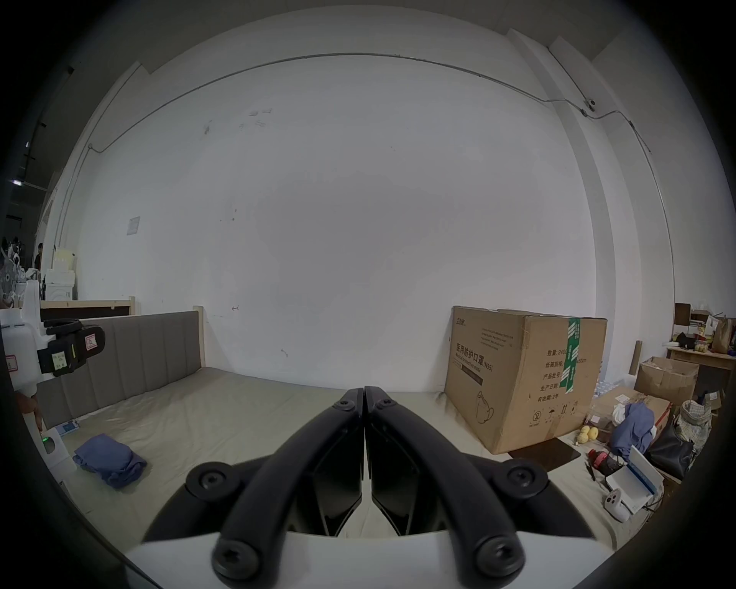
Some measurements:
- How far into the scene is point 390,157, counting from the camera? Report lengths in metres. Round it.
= 1.15
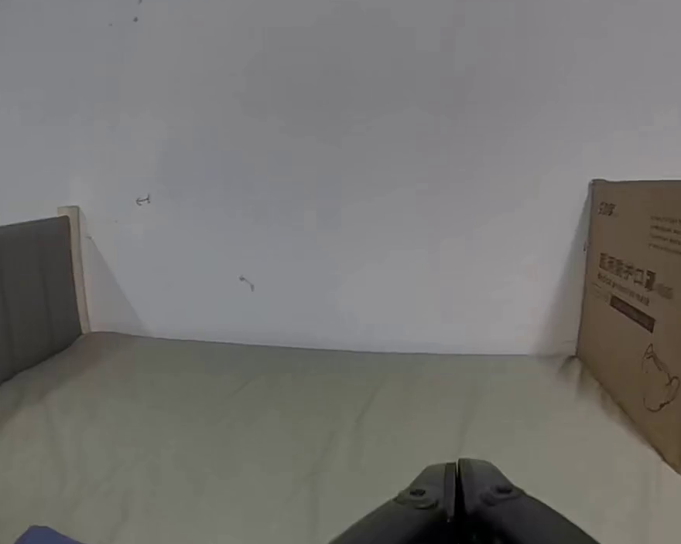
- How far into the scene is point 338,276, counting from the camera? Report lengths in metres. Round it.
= 1.18
